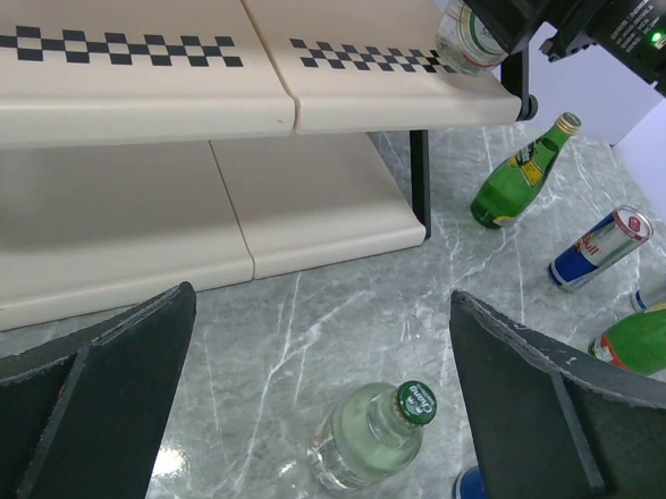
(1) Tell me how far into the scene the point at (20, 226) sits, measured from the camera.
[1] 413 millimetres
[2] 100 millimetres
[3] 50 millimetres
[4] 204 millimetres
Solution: 1
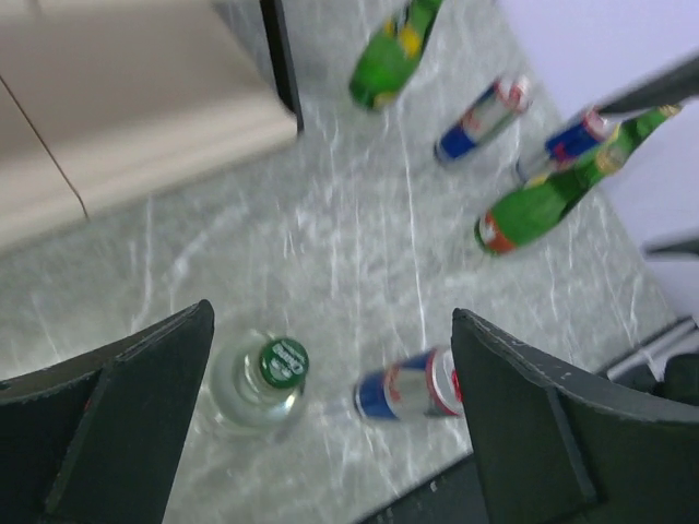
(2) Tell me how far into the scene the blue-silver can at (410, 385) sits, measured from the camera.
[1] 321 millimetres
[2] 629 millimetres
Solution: 1
